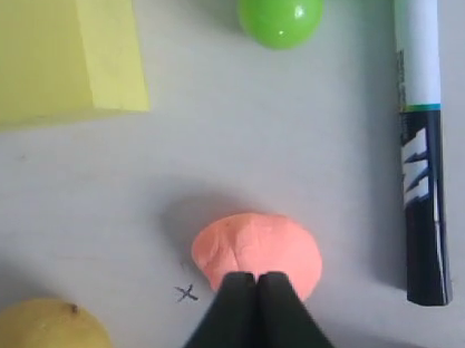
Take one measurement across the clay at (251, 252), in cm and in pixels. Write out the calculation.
Real span ≈ 5.1 cm
Edge pixels: (192, 246), (321, 260)
Span in the image = sqrt((321 - 192)^2 + (260 - 246)^2) = 130 px
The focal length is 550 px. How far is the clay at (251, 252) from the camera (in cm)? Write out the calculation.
Depth = focal length * real span / span in the image = 550 * 5.1 / 130 = 21.6 cm
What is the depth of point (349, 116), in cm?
22.1
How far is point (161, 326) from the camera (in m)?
0.237
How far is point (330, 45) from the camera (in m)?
0.219
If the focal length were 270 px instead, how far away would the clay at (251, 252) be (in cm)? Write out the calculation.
Depth = focal length * real span / span in the image = 270 * 5.1 / 130 = 10.6 cm
